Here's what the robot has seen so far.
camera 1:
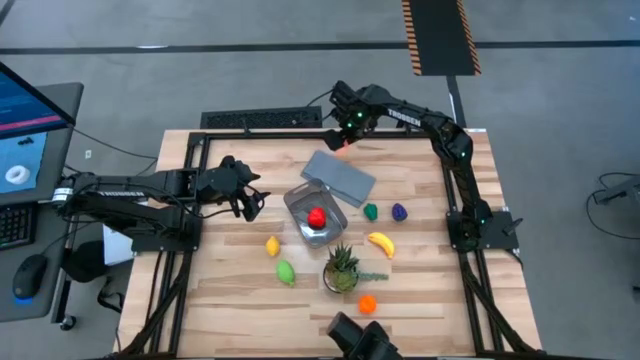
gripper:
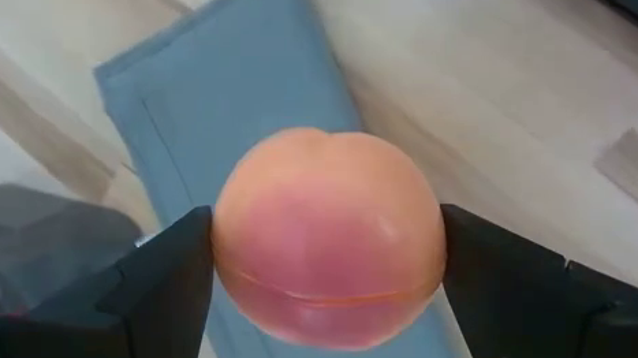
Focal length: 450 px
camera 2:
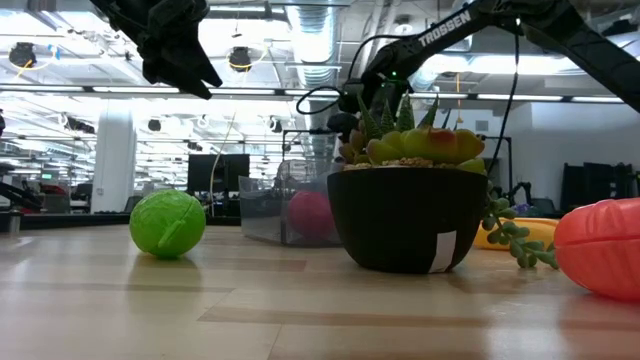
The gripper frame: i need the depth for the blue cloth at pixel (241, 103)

20.1 cm.

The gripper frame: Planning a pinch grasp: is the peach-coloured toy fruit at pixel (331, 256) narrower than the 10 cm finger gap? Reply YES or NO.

YES.

